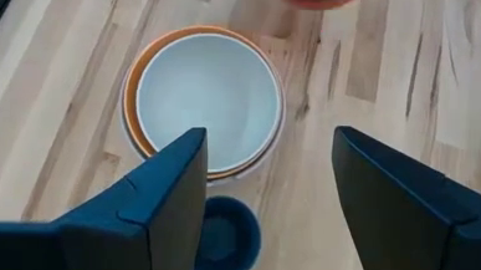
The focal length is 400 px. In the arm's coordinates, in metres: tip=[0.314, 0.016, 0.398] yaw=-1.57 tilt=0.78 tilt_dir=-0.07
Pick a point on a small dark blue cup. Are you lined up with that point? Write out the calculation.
Small dark blue cup: at (228, 250)
Where the gripper would land if lowered straight down: (214, 230)
Error right in the picture ≈ 0.014 m
Error up in the picture ≈ -0.019 m
Picture right, in the arm's axes = (cos(yaw), sin(yaw)) = (cos(-1.57), sin(-1.57)) = (0.001, -1.000)
Picture up, in the arm's axes = (-sin(yaw), cos(yaw)) = (1.000, 0.001)
Move = error right × picture right + error up × picture up = 0.014 × (0.001, -1.000) + (-0.019) × (1.000, 0.001) = (-0.019, -0.014) m
New position = tip + move = (0.314, 0.016) + (-0.019, -0.014) = (0.295, 0.002) m
Distance to move = √((-0.019)² + (-0.014)²) = 0.024 m
Lined up (within 0.02 m)? 0.024 ≥ 0.02, so no
